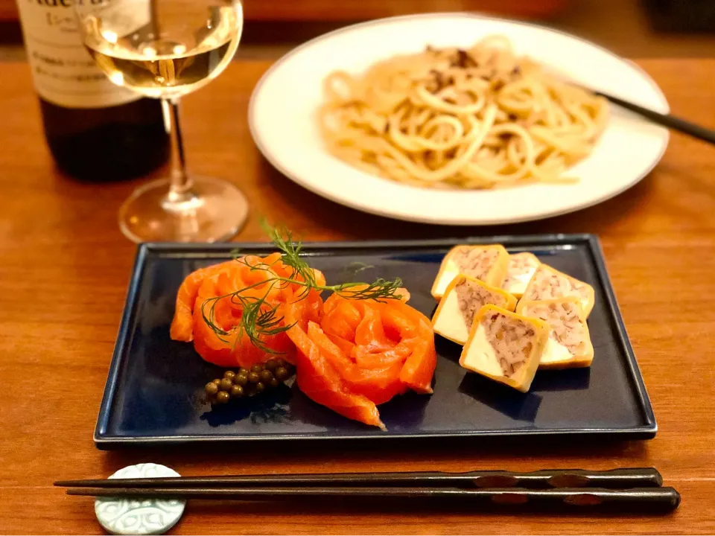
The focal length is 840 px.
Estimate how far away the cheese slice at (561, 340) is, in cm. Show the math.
Edge pixels: (516, 312), (583, 312)
Actual span ≈ 2.9 cm
Span in pixels = 583 - 516 = 67 px
Distance from the camera = focal length × actual span / span in pixels = 840 × 2.9 / 67 = 36.4 cm
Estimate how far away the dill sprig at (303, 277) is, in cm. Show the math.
Edge pixels: (202, 318), (401, 281)
Actual span ≈ 8.8 cm
Span in pixels = √((401 - 202)² + (318 - 281)²) = 202 px
Distance from the camera = focal length × actual span / span in pixels = 840 × 8.8 / 202 = 36.6 cm
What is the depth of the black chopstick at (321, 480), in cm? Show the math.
Edge pixels: (68, 483), (661, 476)
Actual span ≈ 22.1 cm
Span in pixels = √((661 - 68)² + (483 - 476)²) = 593 px
Distance from the camera = focal length × actual span / span in pixels = 840 × 22.1 / 593 = 31.3 cm
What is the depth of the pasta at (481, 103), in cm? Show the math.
Edge pixels: (319, 112), (607, 112)
Actual span ≈ 18.3 cm
Span in pixels = 607 - 319 = 288 px
Distance from the camera = focal length × actual span / span in pixels = 840 × 18.3 / 288 = 53.4 cm
